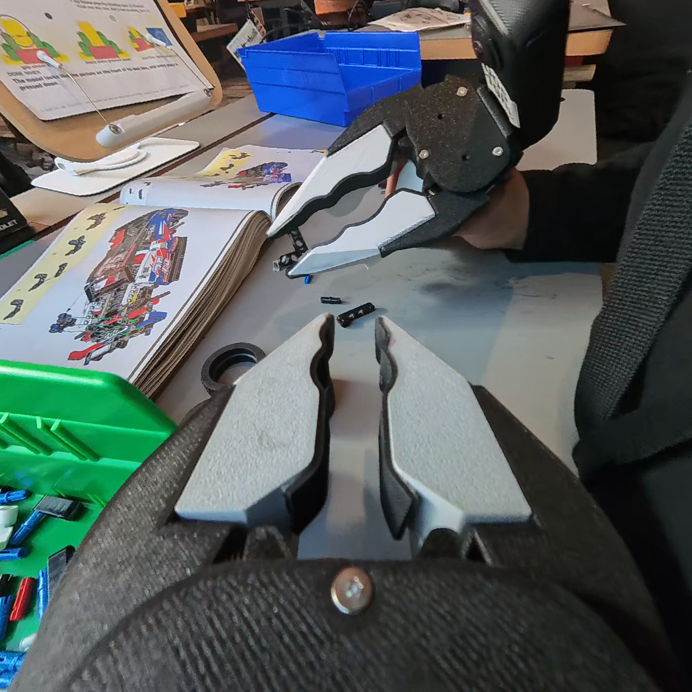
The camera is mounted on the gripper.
If I'm looking through this camera, how far away is the open instruction booklet @ x=125, y=278?
approximately 28.3 cm
From this vantage point, how far off is the short black beam @ x=355, y=314?
approximately 26.2 cm
What's the depth to the spot at x=660, y=90?
approximately 96.2 cm
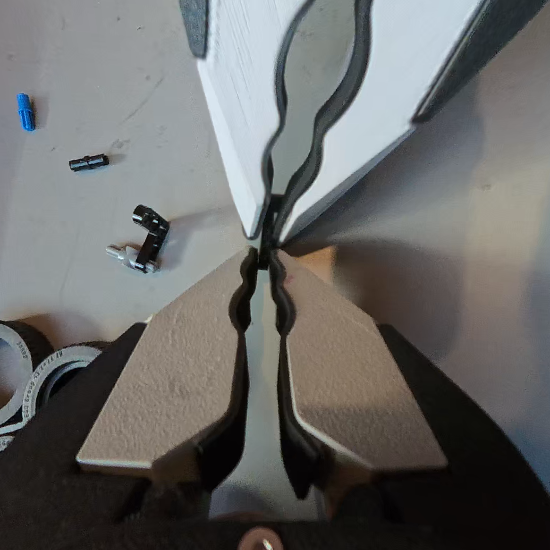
If I'm looking through this camera, how far away is the black pin @ x=89, y=162?
approximately 16.5 cm
From this vantage point, how far off is the small black-and-grey assembly @ x=153, y=241?
approximately 15.4 cm
What's the depth to the grey table @ x=450, y=227?
approximately 15.1 cm
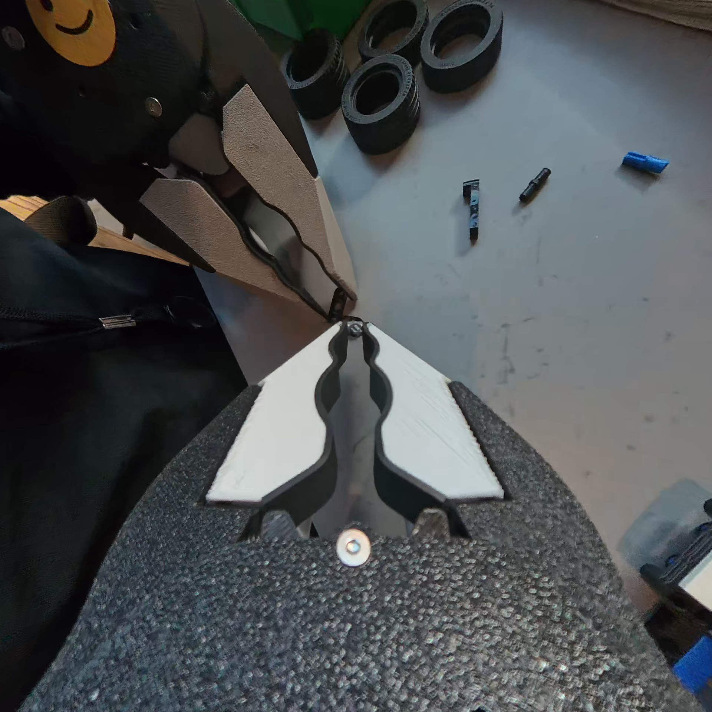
If I'm looking through this camera, how far away is the yellow smiley sticker @ x=71, y=29?
approximately 10.1 cm
From this vantage point, how far off is the spot at x=691, y=174?
approximately 12.6 cm
What's the depth to the spot at x=377, y=393?
approximately 10.6 cm
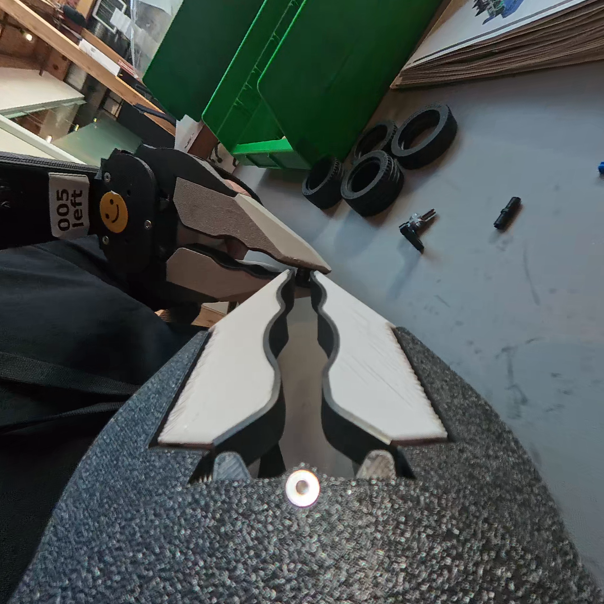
If I'm looking through this camera, how far away is the spot at x=573, y=240?
approximately 12.4 cm
From this vantage point, how far off is the spot at x=35, y=216?
approximately 15.3 cm
What's the depth to the spot at x=531, y=213?
approximately 14.0 cm
